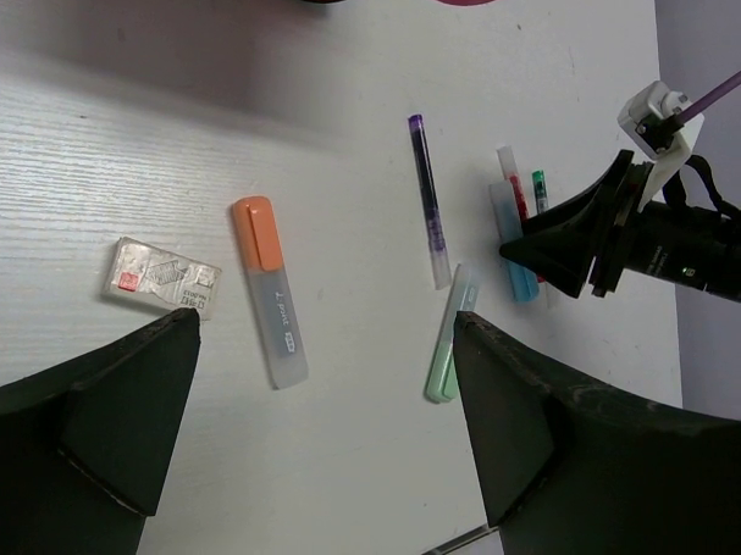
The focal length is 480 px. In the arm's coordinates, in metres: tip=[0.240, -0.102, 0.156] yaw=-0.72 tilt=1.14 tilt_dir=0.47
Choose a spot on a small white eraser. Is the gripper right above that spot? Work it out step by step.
Small white eraser: at (150, 275)
Where the gripper would land: (166, 322)
Error right in the image ≈ -0.014 m
Error up in the image ≈ 0.024 m
Image right, in the arm's axes = (cos(yaw), sin(yaw)) = (cos(-0.72), sin(-0.72)) = (0.752, -0.659)
Image up, in the arm's axes = (-sin(yaw), cos(yaw)) = (0.659, 0.752)
Move = error right × image right + error up × image up = -0.014 × (0.752, -0.659) + 0.024 × (0.659, 0.752) = (0.005, 0.027) m
New position = tip + move = (0.240, -0.102) + (0.005, 0.027) = (0.245, -0.075) m
Distance to move = √(0.005² + 0.027²) = 0.027 m
Lined up (within 0.02 m)? 0.027 ≥ 0.02, so no
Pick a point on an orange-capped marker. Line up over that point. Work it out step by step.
Orange-capped marker: at (254, 214)
Where the gripper would land: (166, 322)
Error right in the image ≈ 0.043 m
Error up in the image ≈ 0.064 m
Image right, in the arm's axes = (cos(yaw), sin(yaw)) = (cos(-0.72), sin(-0.72)) = (0.752, -0.659)
Image up, in the arm's axes = (-sin(yaw), cos(yaw)) = (0.659, 0.752)
Move = error right × image right + error up × image up = 0.043 × (0.752, -0.659) + 0.064 × (0.659, 0.752) = (0.075, 0.020) m
New position = tip + move = (0.240, -0.102) + (0.075, 0.020) = (0.315, -0.082) m
Distance to move = √(0.075² + 0.020²) = 0.078 m
Lined up before moving (within 0.02 m)? 0.078 ≥ 0.02, so no
